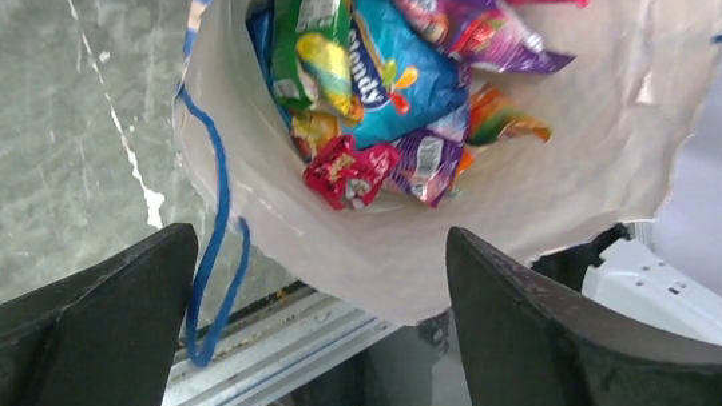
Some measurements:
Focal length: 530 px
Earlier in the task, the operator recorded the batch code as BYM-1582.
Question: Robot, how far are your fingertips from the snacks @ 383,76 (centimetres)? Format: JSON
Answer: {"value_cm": 25.4}

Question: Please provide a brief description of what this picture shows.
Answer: The picture shows two dark gripper fingers in front of an open, pale bag with a blue cord handle, which holds several colourful, shiny wrapped packets.

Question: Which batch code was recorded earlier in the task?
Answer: BYM-1582

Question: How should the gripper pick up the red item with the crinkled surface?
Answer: Gently, without crushing it.

